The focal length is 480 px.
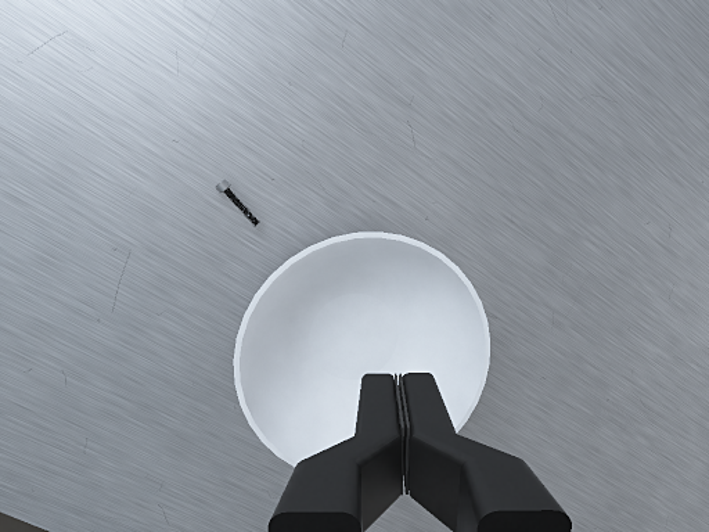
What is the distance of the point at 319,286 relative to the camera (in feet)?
0.953

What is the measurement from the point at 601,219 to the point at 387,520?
257mm

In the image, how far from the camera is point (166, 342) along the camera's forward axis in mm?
287

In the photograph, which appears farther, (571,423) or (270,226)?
(571,423)

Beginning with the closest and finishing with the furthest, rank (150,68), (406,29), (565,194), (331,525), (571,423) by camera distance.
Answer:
(331,525) → (150,68) → (406,29) → (565,194) → (571,423)

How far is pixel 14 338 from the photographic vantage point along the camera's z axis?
0.272 m

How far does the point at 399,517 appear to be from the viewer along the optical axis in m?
0.337

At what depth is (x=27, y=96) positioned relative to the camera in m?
0.252

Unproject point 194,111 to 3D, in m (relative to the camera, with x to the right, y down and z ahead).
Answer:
(-0.090, -0.087, 0.268)

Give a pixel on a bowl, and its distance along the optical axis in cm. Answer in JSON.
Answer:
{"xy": [355, 334], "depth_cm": 30.3}

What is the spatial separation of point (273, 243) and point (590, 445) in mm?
278

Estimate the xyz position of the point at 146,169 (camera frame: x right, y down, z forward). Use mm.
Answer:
(-117, -54, 268)

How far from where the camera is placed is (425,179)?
0.977 ft

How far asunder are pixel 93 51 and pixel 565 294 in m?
0.324

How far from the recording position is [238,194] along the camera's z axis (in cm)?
28.0

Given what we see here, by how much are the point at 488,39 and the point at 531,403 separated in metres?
0.246

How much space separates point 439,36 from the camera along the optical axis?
0.284 metres

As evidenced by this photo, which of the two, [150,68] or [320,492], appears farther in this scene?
[150,68]

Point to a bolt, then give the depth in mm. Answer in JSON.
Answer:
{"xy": [236, 201], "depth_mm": 274}
